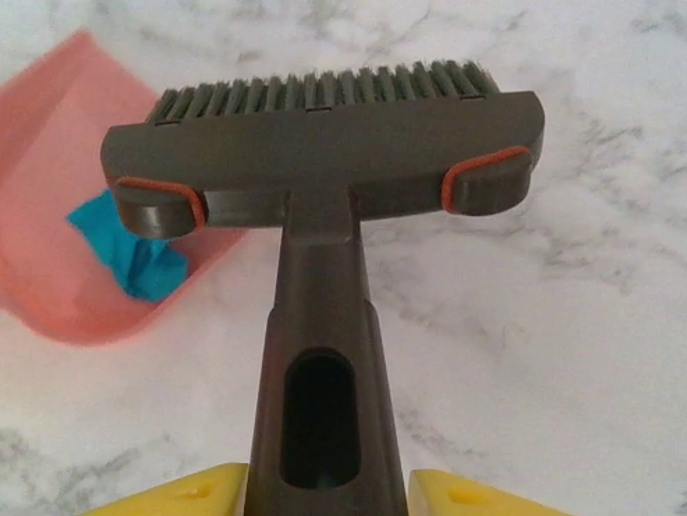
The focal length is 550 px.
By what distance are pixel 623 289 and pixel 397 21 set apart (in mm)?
190

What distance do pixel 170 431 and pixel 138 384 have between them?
1.08 inches

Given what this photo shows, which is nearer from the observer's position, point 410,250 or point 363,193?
point 363,193

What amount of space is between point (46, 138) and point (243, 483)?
0.870 feet

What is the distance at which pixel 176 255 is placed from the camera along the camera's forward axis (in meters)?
0.257

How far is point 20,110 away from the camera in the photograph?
0.946ft

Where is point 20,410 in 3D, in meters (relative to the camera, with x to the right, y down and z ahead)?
(-0.153, 0.072, 0.250)

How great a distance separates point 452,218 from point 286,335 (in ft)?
0.656

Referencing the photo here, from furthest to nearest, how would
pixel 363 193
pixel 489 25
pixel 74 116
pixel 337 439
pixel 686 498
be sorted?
1. pixel 489 25
2. pixel 74 116
3. pixel 686 498
4. pixel 363 193
5. pixel 337 439

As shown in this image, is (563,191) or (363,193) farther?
(563,191)

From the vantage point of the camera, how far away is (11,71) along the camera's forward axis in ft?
0.966

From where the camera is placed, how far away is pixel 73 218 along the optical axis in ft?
0.851

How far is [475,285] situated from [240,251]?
0.120 metres

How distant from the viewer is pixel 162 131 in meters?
0.179

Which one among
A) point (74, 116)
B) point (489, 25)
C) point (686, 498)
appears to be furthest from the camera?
point (489, 25)

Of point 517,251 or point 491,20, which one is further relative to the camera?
point 491,20

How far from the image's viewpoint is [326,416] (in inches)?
3.52

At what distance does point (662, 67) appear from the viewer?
317 millimetres

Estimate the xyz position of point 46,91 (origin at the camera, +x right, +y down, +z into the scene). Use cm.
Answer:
(-15.9, -8.9, 29.2)

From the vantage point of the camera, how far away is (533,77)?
1.020 ft

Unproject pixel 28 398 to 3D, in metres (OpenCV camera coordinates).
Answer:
(-0.149, 0.066, 0.251)

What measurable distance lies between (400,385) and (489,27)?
207 millimetres

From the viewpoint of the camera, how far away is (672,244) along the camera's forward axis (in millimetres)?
290
